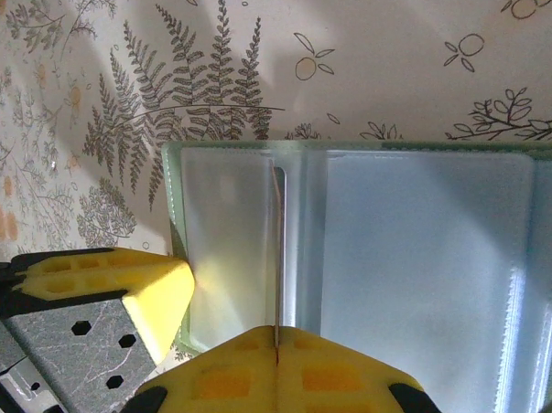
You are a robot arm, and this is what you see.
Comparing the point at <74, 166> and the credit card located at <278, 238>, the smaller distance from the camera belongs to the credit card located at <278, 238>.
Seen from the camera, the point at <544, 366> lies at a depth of 83 millimeters.
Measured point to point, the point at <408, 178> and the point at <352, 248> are 27 millimeters apart.
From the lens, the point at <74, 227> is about 253 millimeters away.
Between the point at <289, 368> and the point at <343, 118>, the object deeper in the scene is the point at <343, 118>.
